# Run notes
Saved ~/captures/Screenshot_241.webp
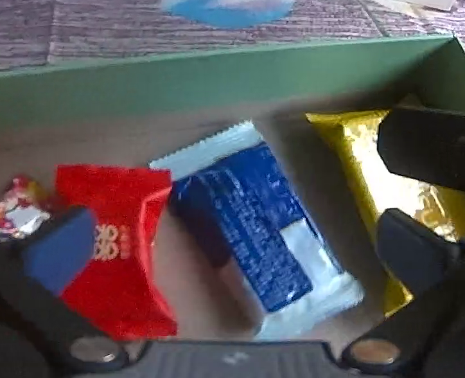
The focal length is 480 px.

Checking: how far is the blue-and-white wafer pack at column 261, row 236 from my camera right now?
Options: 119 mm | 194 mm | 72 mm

194 mm

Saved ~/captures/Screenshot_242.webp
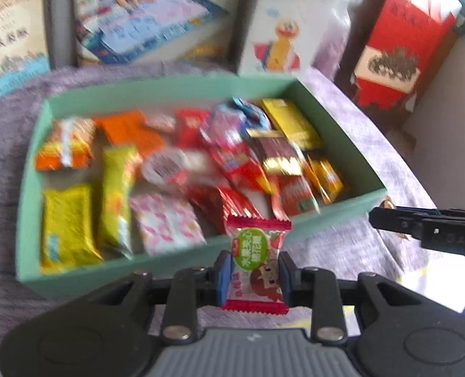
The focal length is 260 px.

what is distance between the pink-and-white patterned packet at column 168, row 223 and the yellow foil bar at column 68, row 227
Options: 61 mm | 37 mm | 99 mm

99 mm

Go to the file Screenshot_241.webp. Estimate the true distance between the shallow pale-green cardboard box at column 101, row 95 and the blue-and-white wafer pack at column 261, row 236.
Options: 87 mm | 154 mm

87 mm

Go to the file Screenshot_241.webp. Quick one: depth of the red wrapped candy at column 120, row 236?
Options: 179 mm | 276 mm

179 mm

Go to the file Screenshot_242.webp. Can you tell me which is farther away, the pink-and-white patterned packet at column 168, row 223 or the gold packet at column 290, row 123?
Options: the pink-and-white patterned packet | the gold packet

the gold packet

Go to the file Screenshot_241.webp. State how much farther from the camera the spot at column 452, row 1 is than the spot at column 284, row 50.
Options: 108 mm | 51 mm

108 mm

